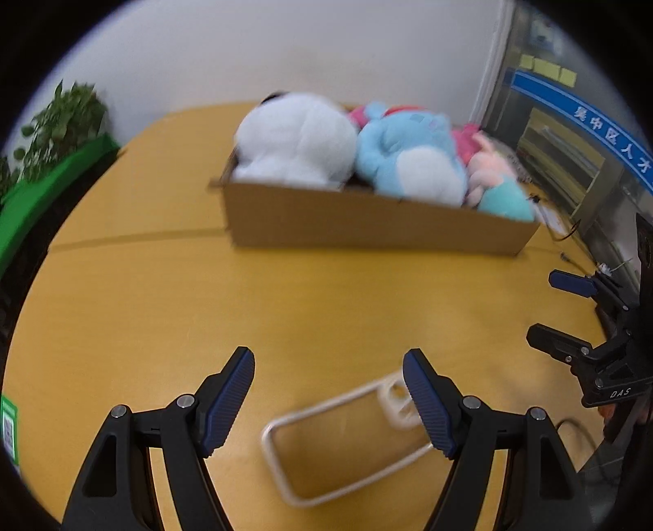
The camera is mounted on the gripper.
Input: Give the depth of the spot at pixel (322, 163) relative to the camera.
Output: 0.264 m
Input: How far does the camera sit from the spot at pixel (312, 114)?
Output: 0.243 m
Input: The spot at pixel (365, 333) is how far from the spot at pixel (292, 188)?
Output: 0.152 m
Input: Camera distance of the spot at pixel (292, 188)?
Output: 0.214 m
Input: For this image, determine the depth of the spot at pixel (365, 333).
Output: 0.239 m
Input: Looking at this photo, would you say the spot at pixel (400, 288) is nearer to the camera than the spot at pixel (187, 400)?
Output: no
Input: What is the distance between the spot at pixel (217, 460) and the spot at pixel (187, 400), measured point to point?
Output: 0.129 m
